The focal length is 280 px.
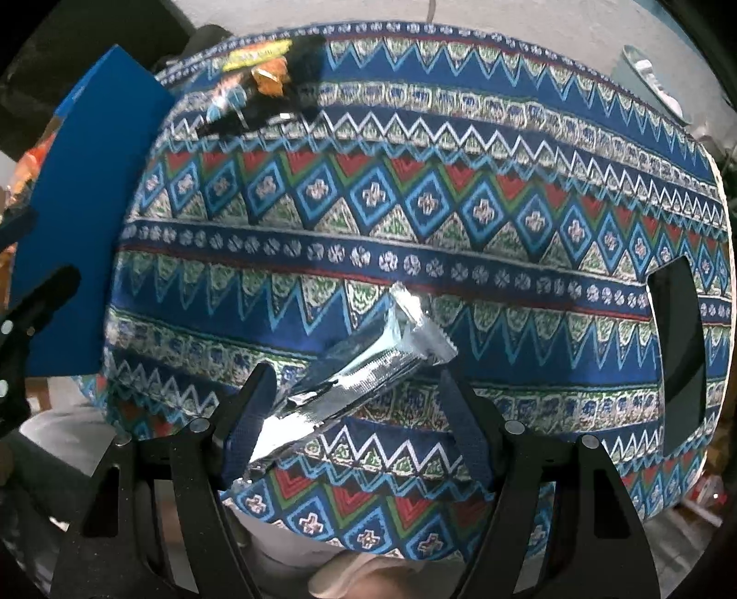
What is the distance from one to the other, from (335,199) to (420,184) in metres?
0.055

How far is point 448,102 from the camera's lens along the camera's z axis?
16.2cm

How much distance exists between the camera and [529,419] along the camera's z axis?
0.449 ft

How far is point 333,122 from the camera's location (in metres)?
0.174

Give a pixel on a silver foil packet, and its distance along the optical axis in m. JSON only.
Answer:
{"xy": [363, 377], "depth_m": 0.131}

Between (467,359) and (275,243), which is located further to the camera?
(275,243)

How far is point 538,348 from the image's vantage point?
14.4 centimetres

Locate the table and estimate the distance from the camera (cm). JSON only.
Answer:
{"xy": [414, 207], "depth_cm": 16.6}

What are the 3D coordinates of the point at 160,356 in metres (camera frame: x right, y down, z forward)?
(-0.142, 0.042, 0.167)

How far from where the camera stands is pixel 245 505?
5.26 inches

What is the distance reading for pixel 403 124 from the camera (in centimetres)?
16.8

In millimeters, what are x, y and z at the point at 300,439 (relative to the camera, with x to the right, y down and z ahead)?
(-29, 72, 131)

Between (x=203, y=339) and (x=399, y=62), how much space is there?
0.251m

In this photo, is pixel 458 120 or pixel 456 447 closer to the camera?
pixel 456 447

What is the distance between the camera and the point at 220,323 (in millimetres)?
170

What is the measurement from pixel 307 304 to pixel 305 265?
24 mm

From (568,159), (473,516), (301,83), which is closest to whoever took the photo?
(473,516)

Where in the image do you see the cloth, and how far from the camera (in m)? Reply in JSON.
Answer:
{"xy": [262, 78], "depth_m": 0.140}

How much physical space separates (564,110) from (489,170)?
0.328 feet

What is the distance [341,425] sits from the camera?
15.0 centimetres
